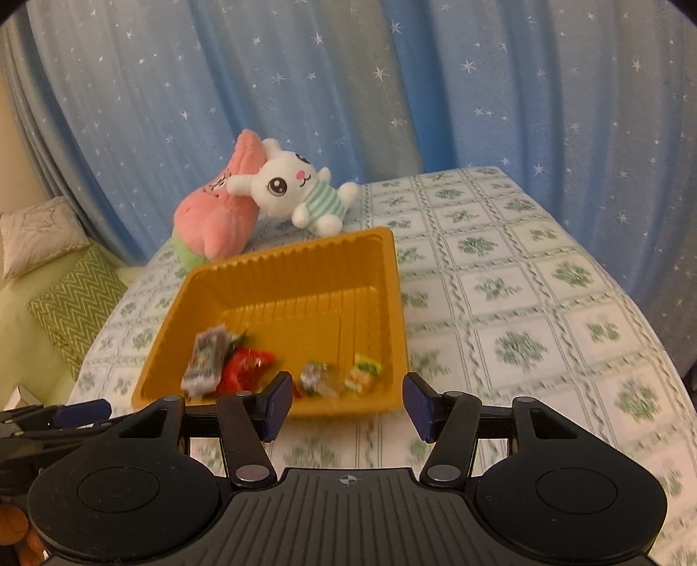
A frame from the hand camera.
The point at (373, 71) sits 19 in from the camera.
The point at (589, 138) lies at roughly 19 in from the camera.
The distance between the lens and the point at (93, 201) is 39 in.
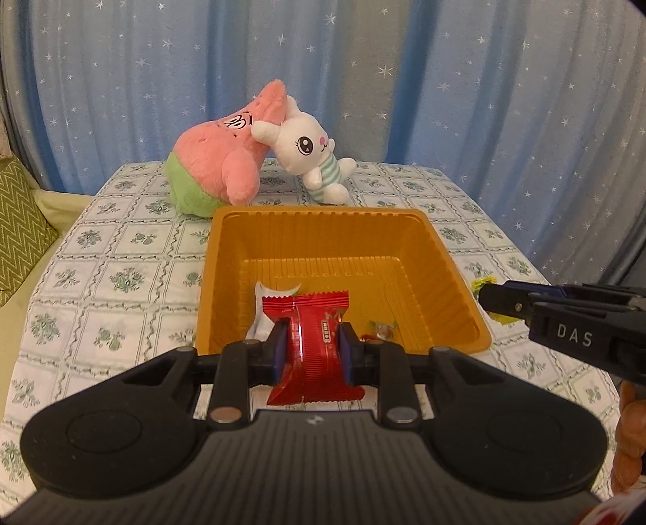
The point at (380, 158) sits 27 in from the camera.
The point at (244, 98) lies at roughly 27 in from the camera.
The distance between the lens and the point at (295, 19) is 21 in.
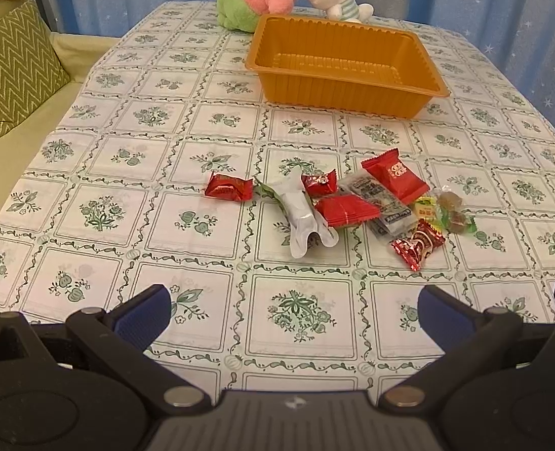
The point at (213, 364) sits 10 in from the camera.
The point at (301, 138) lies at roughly 18 in from the camera.
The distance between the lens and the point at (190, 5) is 31 in.
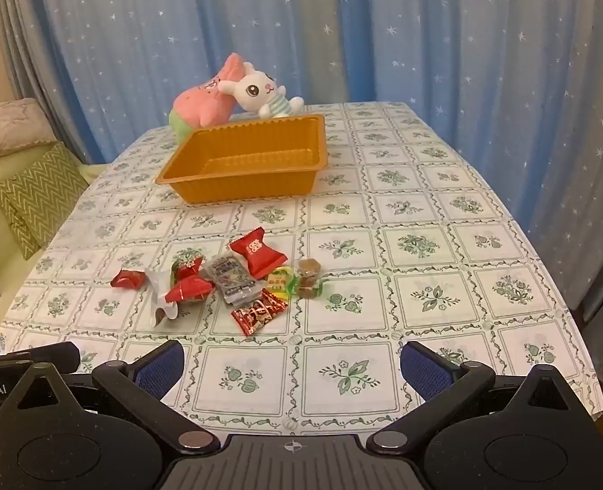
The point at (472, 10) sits 26 in from the camera.
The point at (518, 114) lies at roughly 30 in from the camera.
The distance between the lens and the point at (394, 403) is 10 in.
